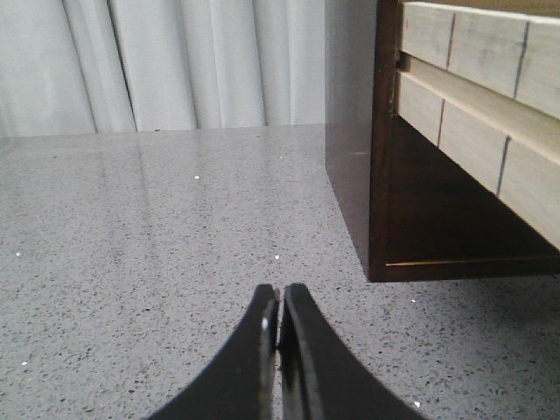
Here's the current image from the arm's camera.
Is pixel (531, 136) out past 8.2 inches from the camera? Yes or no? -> No.
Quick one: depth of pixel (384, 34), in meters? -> Roughly 0.243 meters.
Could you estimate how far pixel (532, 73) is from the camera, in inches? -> Roughly 5.3 inches.
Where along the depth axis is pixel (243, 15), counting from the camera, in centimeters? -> Roughly 68.9 centimeters.
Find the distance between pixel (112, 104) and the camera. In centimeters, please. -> Roughly 74.6 centimeters.
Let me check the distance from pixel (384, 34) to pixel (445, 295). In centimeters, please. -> Roughly 16.7 centimeters.
